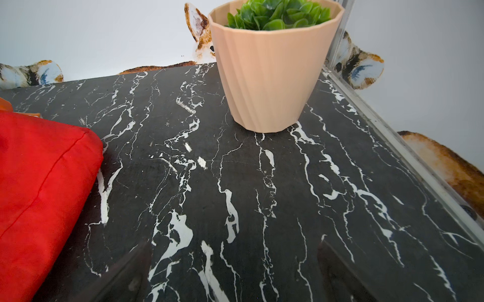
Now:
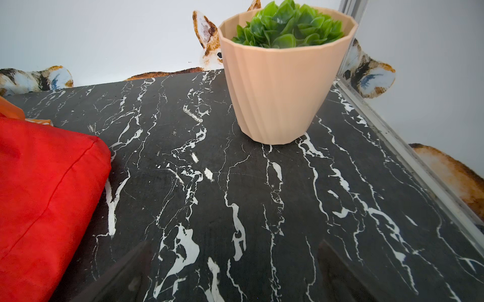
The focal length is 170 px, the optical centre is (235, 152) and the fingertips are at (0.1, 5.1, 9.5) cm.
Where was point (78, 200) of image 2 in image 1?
[69, 189]
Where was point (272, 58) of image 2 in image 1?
[261, 40]
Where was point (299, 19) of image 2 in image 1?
[288, 5]
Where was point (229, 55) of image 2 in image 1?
[219, 41]
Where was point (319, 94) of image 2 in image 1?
[309, 79]
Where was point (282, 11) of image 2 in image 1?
out of view
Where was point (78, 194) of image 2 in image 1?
[69, 183]
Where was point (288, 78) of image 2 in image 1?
[278, 62]
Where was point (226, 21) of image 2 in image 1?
[217, 8]
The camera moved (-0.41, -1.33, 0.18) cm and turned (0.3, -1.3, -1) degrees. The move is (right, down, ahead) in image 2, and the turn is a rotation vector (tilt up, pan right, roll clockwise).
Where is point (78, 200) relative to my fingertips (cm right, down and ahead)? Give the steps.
Match in image 1: (69, 189)
Lens distortion: small, but non-square pixels can throw off triangulation
Depth ≈ 17.2 cm
Right of the camera ≈ -16.0 cm
Down from the camera ≈ 4.5 cm
Offset = (right, down, depth) - fingertips = (-16.0, 4.5, 17.2) - (0.1, 5.1, 9.5) = (-16.1, -0.6, 7.7) cm
Between the fingers? no
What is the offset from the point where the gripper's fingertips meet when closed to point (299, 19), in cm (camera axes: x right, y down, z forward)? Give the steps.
Match in image 1: (288, 5)
Lens distortion: small, but non-square pixels can throw off triangulation
Depth ≈ 17.1 cm
Right of the camera ≈ 6.5 cm
Down from the camera ≈ -12.6 cm
Offset = (right, down, depth) - fingertips = (6.5, -12.6, 17.1) - (0.1, 5.1, 9.5) = (6.4, -17.7, 7.6) cm
Between the fingers? no
